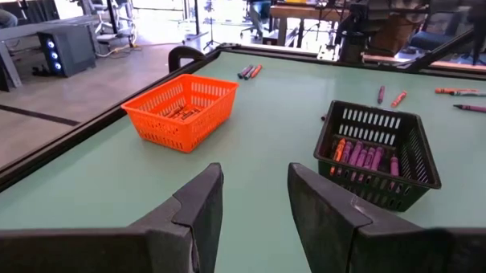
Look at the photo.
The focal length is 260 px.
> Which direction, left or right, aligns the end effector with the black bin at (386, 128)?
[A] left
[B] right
[B] right
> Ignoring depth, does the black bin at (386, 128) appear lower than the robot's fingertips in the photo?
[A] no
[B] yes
[A] no
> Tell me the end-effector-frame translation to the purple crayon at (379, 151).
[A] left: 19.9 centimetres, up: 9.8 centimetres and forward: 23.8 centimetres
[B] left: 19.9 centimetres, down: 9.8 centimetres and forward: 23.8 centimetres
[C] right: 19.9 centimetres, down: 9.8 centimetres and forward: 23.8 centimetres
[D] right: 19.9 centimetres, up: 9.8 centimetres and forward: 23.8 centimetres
[C] right: 19.9 centimetres, down: 9.8 centimetres and forward: 23.8 centimetres
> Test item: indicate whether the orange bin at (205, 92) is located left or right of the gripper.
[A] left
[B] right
[A] left
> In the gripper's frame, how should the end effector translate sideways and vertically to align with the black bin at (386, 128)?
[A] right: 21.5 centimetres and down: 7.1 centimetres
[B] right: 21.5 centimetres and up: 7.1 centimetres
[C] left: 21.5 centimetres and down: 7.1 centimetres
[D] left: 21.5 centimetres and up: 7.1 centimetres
[A] right: 21.5 centimetres and down: 7.1 centimetres
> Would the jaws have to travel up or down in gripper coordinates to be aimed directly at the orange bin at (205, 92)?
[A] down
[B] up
[A] down
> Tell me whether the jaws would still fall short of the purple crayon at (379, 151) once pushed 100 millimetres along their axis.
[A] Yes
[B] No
[A] Yes
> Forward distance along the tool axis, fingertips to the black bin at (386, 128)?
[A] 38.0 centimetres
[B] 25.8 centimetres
[B] 25.8 centimetres
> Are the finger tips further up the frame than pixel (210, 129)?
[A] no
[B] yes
[A] no
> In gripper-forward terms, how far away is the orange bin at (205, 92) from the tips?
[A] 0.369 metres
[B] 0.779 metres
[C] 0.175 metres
[A] 0.369 metres
